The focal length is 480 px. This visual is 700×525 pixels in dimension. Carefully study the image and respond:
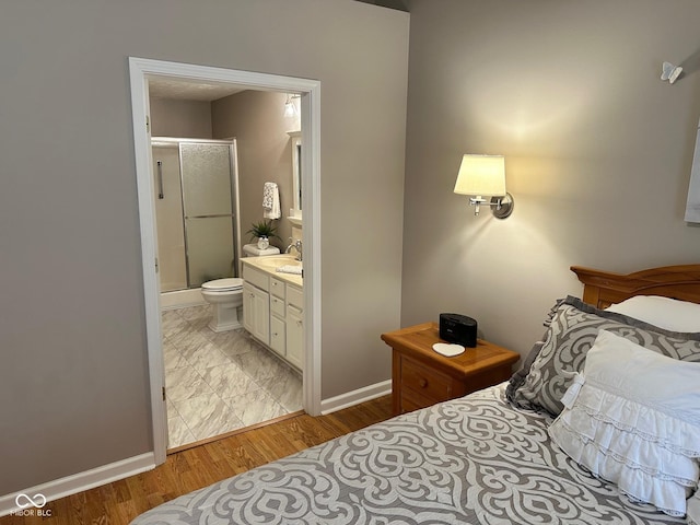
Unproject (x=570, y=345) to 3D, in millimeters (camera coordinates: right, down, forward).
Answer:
(833, 312, 1800)

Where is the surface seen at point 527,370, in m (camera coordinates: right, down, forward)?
(0.75, 0.46, 2.01)

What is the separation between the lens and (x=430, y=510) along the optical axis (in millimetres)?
1327

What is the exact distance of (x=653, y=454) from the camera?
52.7 inches

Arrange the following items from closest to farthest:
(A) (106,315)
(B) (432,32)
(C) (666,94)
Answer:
(C) (666,94) → (A) (106,315) → (B) (432,32)

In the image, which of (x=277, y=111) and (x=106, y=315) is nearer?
(x=106, y=315)

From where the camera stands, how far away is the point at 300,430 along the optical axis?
2992mm

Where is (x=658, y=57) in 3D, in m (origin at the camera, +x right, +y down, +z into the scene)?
(1.25, -0.83, 1.93)

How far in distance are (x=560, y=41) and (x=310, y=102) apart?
1361 millimetres

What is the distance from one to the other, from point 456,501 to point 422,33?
108 inches

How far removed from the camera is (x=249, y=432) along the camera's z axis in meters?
2.95

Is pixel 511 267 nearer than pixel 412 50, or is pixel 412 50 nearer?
pixel 511 267

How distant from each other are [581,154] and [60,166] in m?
2.40

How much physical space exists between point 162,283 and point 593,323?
16.4ft

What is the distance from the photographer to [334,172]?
2982 mm

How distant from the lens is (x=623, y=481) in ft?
4.55

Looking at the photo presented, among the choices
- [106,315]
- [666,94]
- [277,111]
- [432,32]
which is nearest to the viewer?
[666,94]

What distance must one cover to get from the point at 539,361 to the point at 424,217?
1479 mm

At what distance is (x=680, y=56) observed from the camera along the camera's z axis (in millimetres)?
1865

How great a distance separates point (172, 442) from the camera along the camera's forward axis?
2.82m

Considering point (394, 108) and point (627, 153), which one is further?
point (394, 108)

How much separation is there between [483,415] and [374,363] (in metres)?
1.63

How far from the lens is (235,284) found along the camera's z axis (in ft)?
15.6
